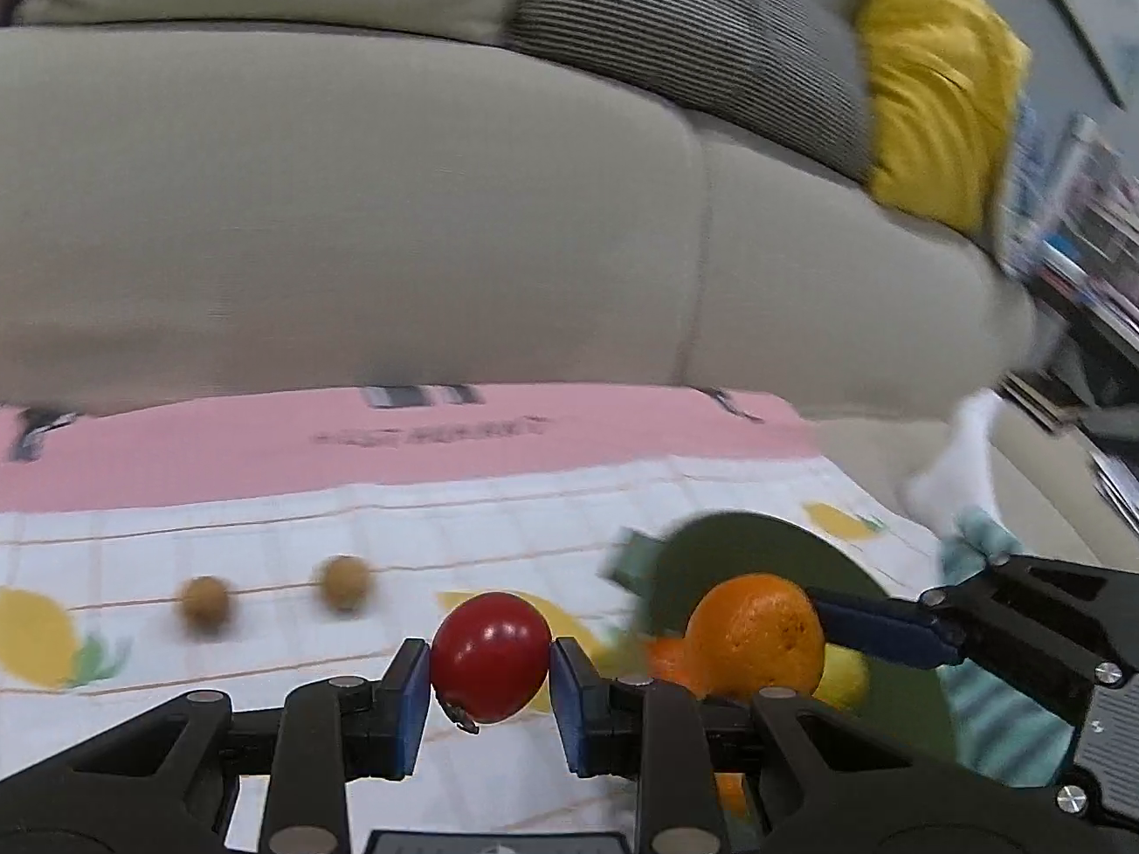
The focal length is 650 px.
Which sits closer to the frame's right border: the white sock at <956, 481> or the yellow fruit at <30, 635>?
the white sock
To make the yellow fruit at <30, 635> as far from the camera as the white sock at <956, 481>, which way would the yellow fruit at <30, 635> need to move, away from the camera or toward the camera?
away from the camera
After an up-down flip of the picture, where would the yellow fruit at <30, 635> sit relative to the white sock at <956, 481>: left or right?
left
